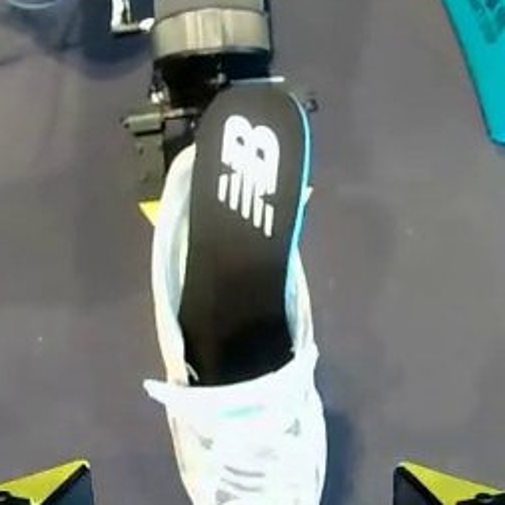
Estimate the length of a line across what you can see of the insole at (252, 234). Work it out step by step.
Real size ≈ 5.3 cm
Edges: (189, 229), (296, 239)
Size in pixels = √((296 - 189)² + (239 - 229)²) = 107 px
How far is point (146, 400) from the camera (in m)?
0.328
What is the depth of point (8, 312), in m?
0.340
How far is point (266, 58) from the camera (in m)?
0.206
